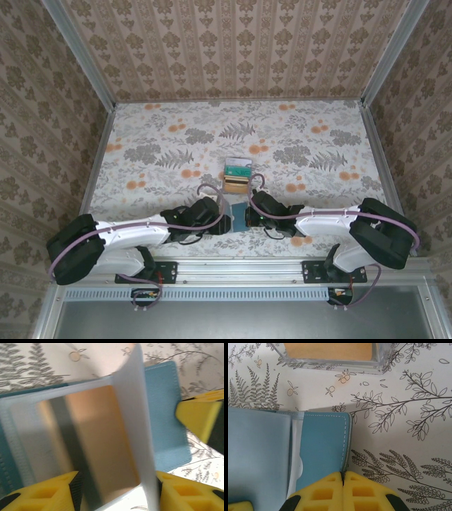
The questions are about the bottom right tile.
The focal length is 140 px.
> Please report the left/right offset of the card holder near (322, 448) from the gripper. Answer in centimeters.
1.6 cm to the left
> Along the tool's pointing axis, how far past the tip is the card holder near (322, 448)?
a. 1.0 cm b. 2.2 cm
b
